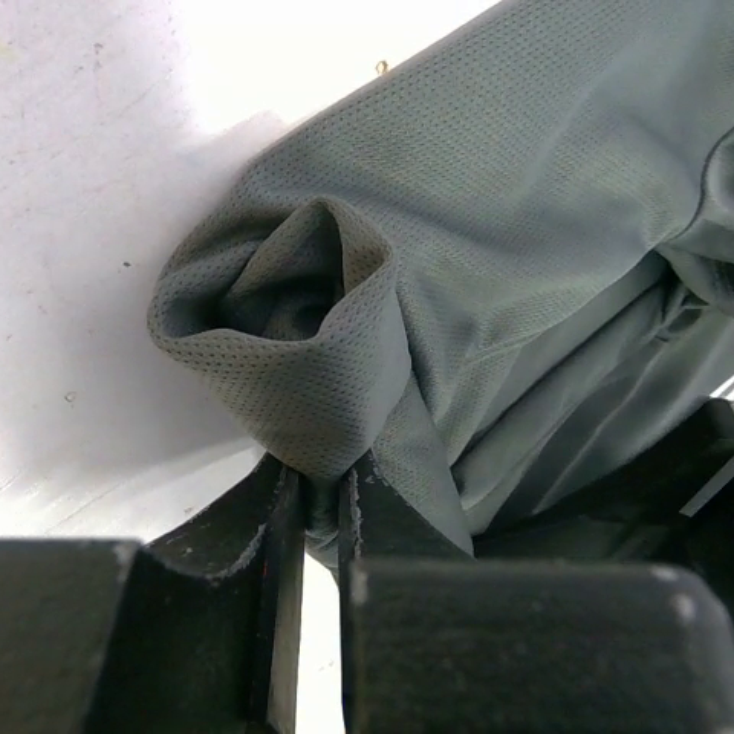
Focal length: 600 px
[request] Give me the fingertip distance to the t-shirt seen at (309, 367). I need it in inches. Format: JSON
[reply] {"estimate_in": 1.9}
